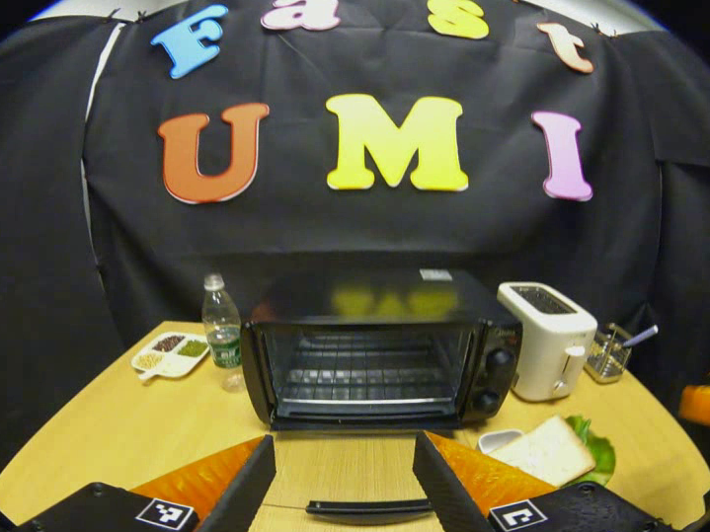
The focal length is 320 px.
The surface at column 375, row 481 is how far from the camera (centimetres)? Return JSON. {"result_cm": 29.0}
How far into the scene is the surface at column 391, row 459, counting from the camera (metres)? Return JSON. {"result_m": 0.325}
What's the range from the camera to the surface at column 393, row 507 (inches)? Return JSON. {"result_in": 9.0}
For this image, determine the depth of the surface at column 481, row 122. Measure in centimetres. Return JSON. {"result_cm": 69.1}
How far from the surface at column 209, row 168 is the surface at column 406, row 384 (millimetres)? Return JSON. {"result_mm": 708}
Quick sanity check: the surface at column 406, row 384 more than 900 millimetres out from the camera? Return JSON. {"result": false}
